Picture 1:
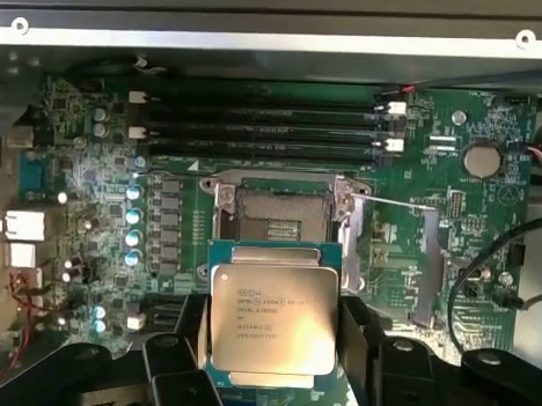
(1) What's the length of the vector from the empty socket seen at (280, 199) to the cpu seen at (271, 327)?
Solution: Roughly 14.1cm.
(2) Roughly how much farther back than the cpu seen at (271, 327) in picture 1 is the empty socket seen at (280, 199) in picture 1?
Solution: Roughly 13.4cm.
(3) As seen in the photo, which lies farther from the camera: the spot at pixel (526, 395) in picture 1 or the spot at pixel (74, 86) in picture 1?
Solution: The spot at pixel (74, 86) in picture 1.
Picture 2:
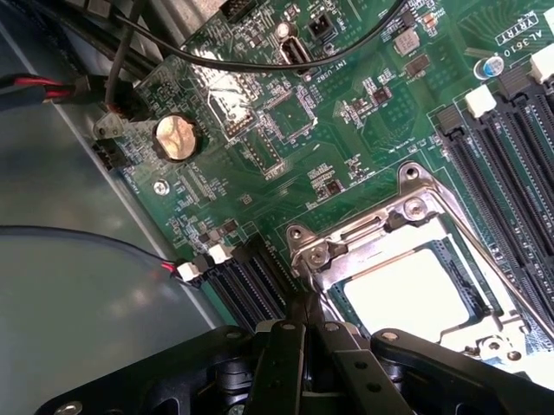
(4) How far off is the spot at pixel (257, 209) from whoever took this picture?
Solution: Roughly 16.1cm.
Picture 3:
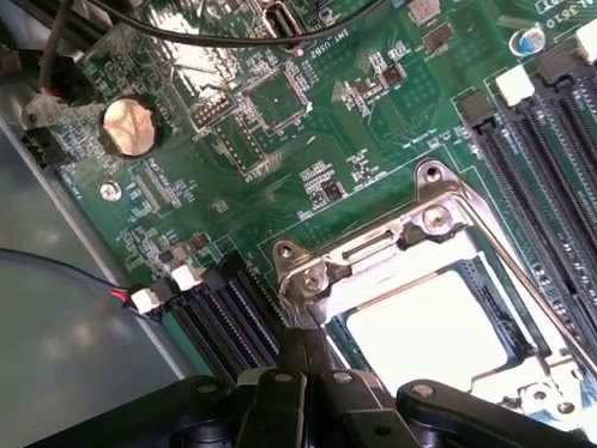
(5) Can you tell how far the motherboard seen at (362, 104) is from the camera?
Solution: Roughly 14.9cm.
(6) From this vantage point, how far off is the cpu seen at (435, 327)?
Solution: Roughly 16.1cm.
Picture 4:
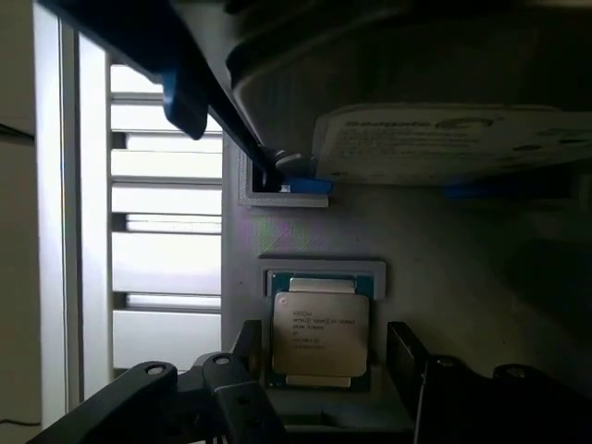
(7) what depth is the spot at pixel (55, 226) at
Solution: Roughly 17.2cm.
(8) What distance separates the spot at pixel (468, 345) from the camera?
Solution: Roughly 17.0cm.
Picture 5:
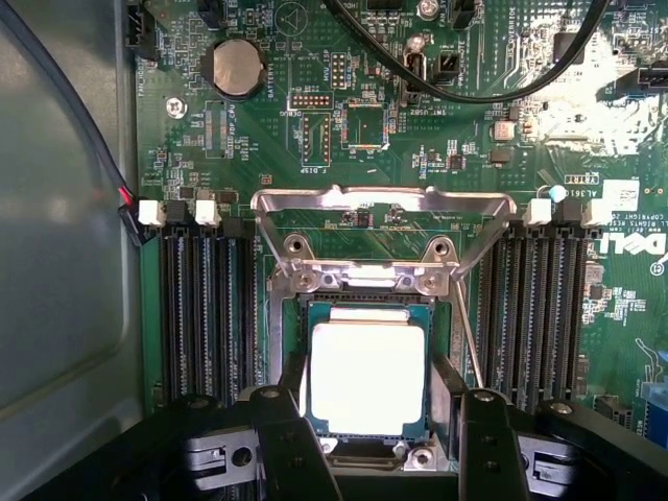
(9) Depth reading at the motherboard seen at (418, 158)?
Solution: Roughly 15.7cm.
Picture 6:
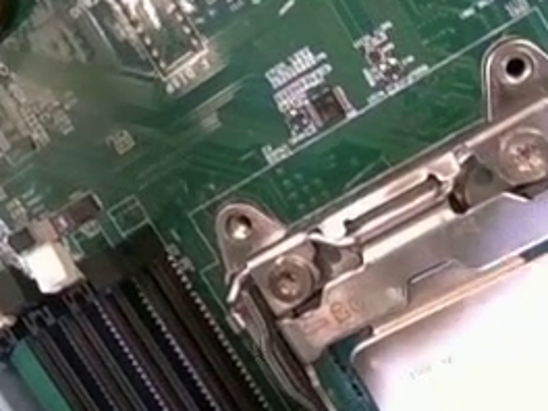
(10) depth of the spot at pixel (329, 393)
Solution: Roughly 15.7cm.
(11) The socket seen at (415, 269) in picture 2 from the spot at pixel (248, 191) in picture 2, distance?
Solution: Roughly 8.1cm.
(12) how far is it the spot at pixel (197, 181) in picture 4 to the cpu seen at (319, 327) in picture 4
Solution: Roughly 8.8cm.
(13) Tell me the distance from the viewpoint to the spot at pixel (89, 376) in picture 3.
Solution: Roughly 15.3cm.
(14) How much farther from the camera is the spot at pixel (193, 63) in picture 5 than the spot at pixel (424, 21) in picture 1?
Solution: 3.6cm.
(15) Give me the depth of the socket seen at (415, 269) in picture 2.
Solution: Roughly 14.2cm.
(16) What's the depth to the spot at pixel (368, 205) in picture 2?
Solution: Roughly 14.7cm.
